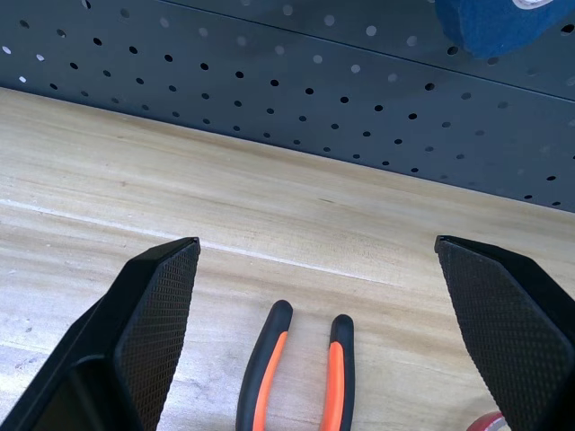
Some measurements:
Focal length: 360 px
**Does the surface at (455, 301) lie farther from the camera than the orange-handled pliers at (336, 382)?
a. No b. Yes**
a.

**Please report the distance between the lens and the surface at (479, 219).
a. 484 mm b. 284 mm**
b.

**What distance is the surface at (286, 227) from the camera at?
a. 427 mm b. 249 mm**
b.

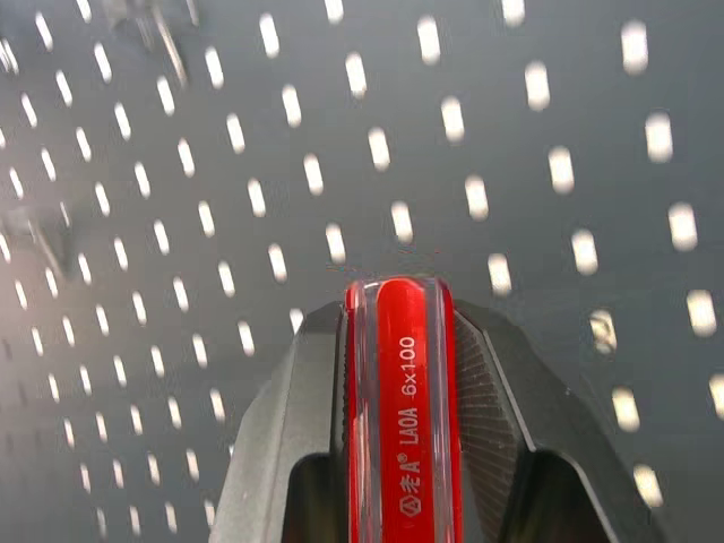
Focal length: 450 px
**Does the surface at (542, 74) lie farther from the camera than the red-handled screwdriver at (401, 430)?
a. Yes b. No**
a.

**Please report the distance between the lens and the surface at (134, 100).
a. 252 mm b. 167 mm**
b.

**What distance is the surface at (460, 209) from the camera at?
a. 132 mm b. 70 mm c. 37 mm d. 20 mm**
a.

